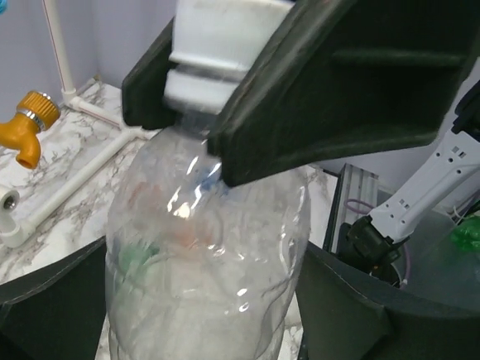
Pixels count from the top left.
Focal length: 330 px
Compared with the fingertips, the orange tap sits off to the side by 7.2 in to the left.
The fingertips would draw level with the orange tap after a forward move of 8.3 in.
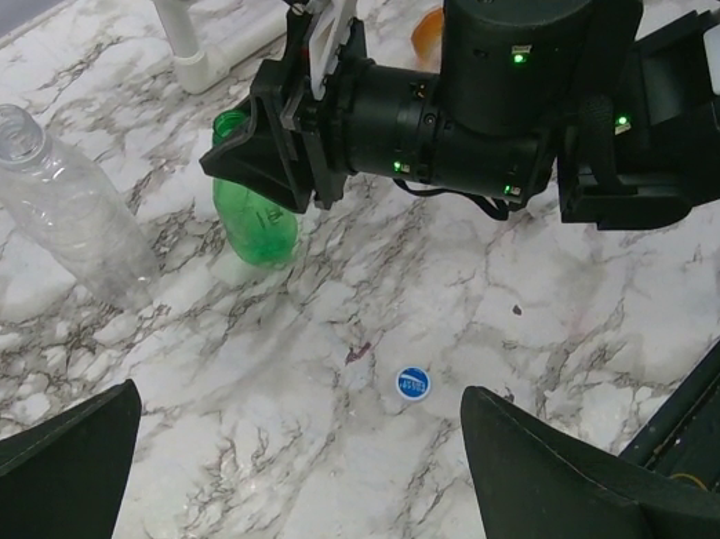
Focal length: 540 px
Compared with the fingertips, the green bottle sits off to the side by 1.7 in to the left.
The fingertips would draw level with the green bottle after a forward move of 9.7 in.
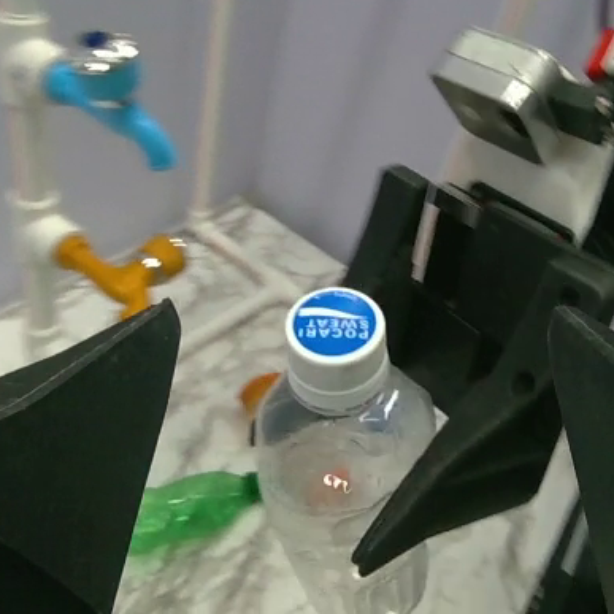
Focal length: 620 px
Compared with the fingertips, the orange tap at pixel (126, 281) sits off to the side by 7.9 in to the left.
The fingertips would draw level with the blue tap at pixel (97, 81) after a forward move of 8.5 in.
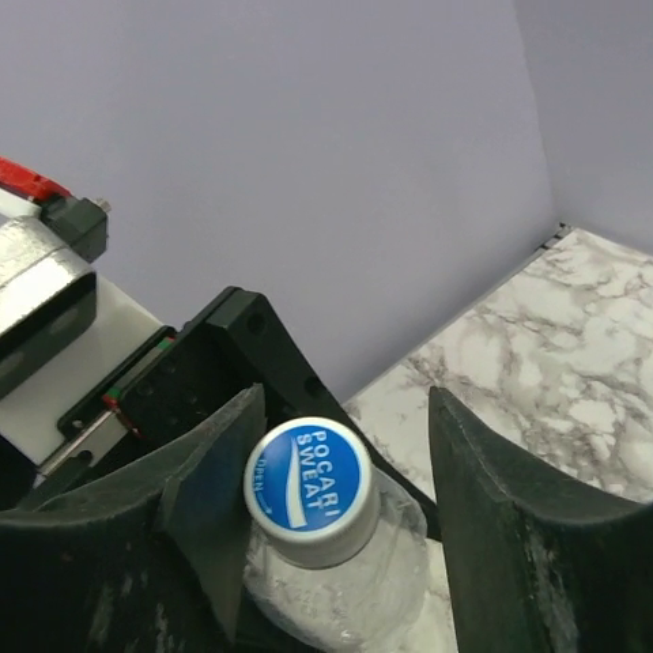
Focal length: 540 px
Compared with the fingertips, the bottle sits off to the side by 0.1 in to the left.
